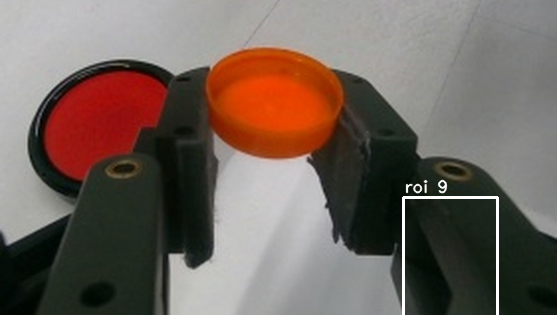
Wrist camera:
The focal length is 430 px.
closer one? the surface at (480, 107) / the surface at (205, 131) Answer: the surface at (205, 131)
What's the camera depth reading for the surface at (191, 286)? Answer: Somewhere near 15.3 centimeters.
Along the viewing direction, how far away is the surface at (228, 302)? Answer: Around 15.0 centimeters.
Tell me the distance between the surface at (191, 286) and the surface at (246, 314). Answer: About 2.2 centimeters, straight-line.
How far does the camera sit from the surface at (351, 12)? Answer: The depth is 22.5 centimeters.
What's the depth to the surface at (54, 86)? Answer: It's about 19.6 centimeters away.
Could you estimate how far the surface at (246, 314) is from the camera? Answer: Close to 14.9 centimeters.
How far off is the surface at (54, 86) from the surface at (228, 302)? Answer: I get 13.2 centimeters.
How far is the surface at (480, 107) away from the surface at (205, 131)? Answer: Estimated: 15.2 centimeters.
